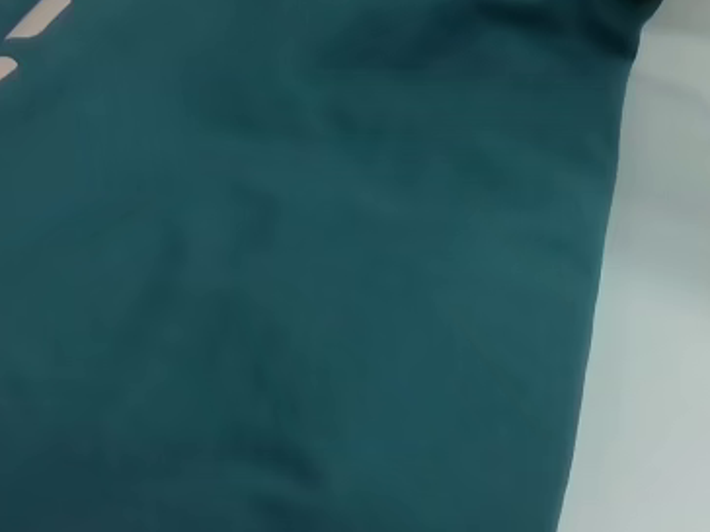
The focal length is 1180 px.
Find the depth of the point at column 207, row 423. 310 millimetres.
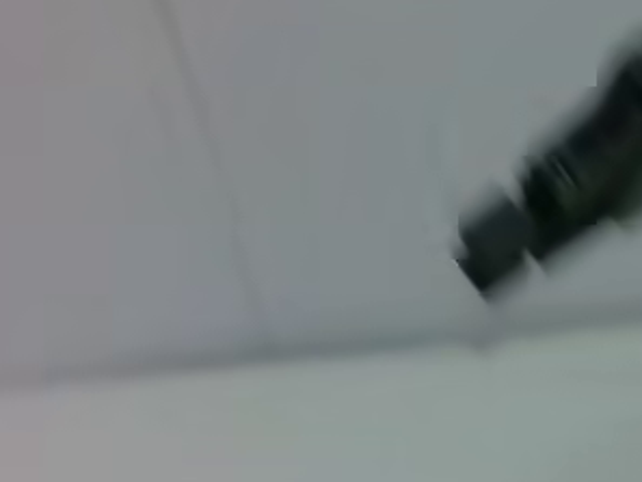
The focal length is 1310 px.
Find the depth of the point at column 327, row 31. 942 millimetres.
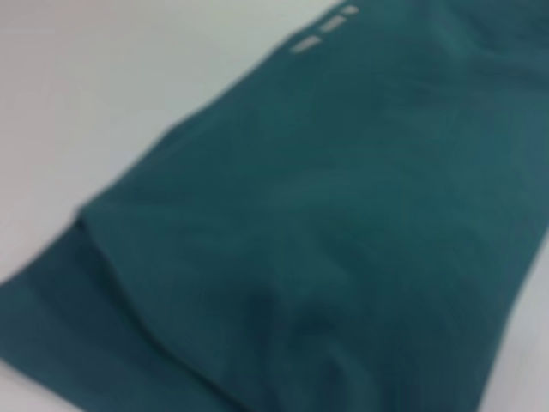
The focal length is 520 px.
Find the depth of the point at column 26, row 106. 400 millimetres.
